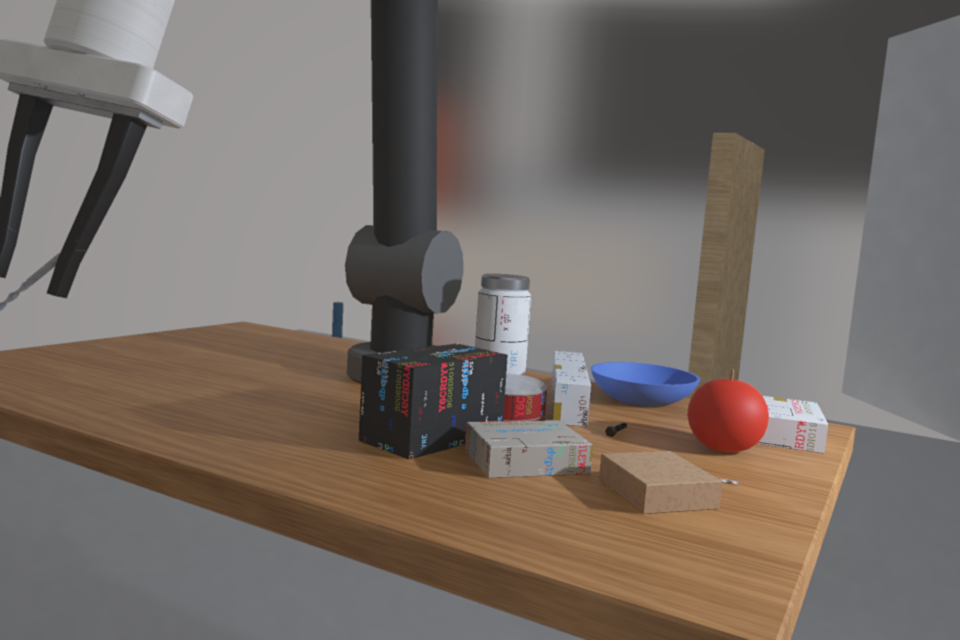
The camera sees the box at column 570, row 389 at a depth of 30.6 inches.
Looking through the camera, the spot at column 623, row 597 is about 17.1 inches away.
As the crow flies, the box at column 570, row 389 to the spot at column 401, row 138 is 13.0 inches.
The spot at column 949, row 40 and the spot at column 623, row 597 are 216.6 inches apart.
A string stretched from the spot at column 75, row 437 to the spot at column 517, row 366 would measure 17.6 inches.
